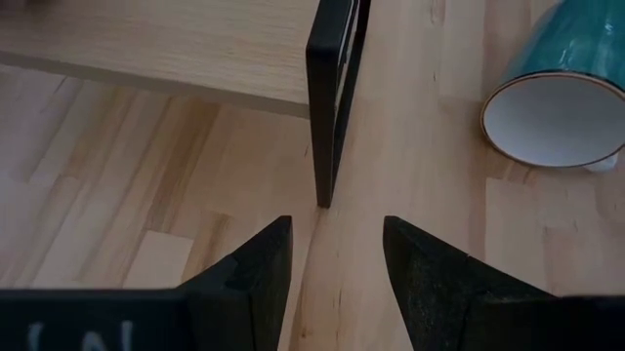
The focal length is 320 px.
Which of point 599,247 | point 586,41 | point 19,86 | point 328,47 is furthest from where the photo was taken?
point 19,86

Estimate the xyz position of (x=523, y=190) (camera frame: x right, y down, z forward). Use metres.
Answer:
(0.182, 0.010, 0.273)

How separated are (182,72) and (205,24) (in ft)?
0.094

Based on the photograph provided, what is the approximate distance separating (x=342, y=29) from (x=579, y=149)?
247 mm

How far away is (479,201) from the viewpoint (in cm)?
26.9

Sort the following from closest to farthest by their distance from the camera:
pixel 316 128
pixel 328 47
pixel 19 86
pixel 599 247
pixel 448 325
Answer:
pixel 448 325
pixel 328 47
pixel 316 128
pixel 599 247
pixel 19 86

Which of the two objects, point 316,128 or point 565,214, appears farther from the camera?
point 565,214

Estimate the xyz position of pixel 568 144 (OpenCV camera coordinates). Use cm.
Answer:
(20.2, -2.7, 24.9)

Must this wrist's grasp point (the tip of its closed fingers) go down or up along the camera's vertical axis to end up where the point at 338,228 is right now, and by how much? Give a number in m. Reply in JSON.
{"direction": "down", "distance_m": 0.022}

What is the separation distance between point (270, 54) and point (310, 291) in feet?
0.576

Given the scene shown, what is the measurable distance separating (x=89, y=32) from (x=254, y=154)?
15.4cm

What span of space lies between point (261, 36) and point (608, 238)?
1.023 ft

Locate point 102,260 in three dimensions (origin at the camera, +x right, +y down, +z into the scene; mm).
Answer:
(-170, 65, 250)

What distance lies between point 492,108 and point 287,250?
241 millimetres

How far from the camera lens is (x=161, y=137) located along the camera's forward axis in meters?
0.290

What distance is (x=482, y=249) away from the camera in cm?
25.5

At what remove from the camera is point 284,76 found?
0.449 ft

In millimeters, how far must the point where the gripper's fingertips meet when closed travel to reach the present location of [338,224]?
153

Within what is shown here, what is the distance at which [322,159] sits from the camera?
17.1 centimetres

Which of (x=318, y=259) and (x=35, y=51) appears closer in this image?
(x=35, y=51)

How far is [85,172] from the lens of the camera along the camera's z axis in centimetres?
27.8

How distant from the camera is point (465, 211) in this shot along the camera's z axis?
0.873ft

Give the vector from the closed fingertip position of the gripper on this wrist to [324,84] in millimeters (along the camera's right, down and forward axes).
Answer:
(-7, -53, 3)

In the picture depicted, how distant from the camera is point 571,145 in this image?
24.9cm

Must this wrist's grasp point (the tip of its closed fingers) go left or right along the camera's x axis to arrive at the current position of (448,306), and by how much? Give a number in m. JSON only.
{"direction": "right", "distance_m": 0.019}

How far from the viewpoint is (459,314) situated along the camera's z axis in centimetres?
6.4
